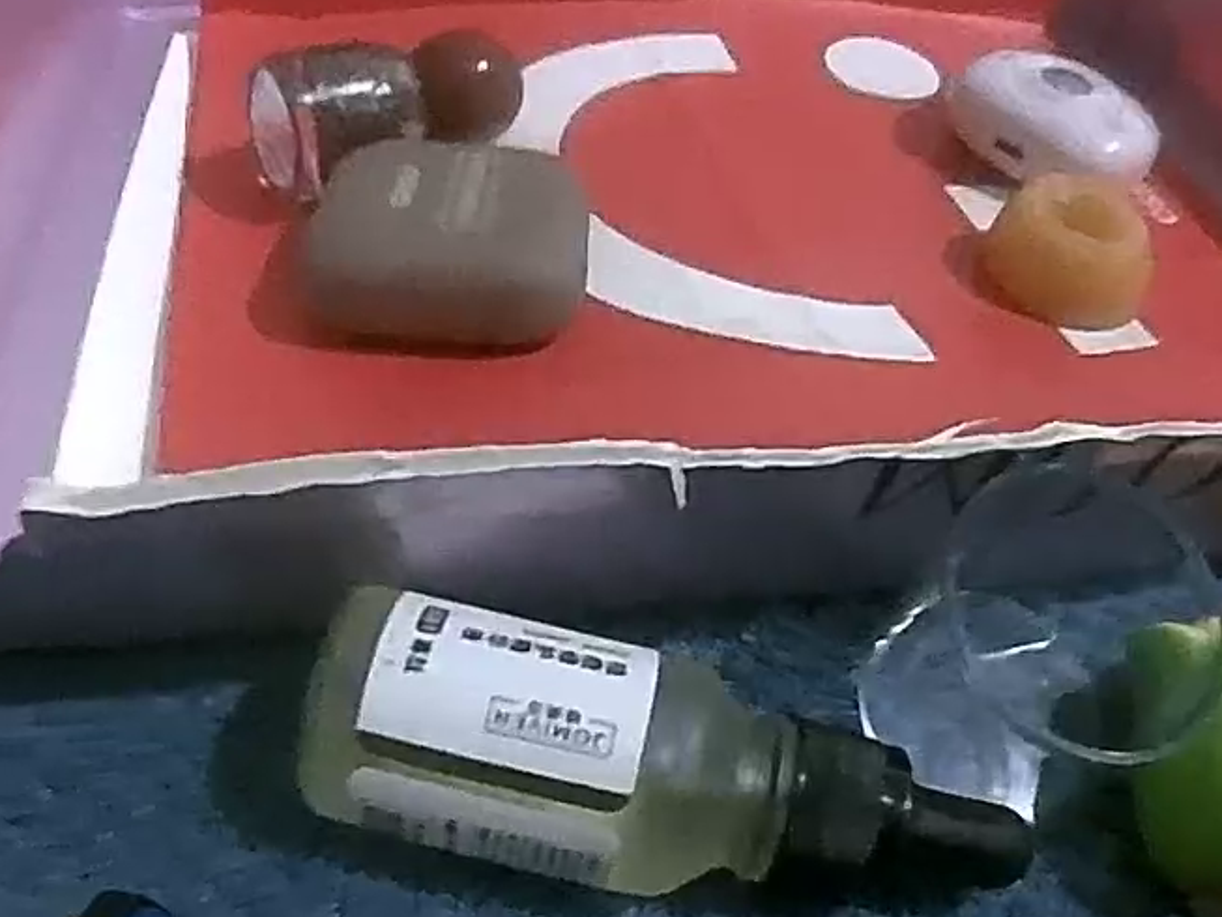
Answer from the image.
[request] If you cropped rows off the bottom of the photo one at a time, which of the dropper bottle at (556,756) or the lilac disc would disappear first?
[reply] the dropper bottle
[request] Splitting the picture with one vertical line so the lilac disc and the dropper bottle at (556,756) land on different sides, which side gets the dropper bottle at (556,756): right or left?
[reply] left
[request] Which side of the lilac disc is the midpoint between the lilac disc and the dropper bottle at (556,756), left or right?
[reply] left
[request] With a dark bar growing down from the image's top, would the dropper bottle at (556,756) stay uncovered longer than the lilac disc?
[reply] yes
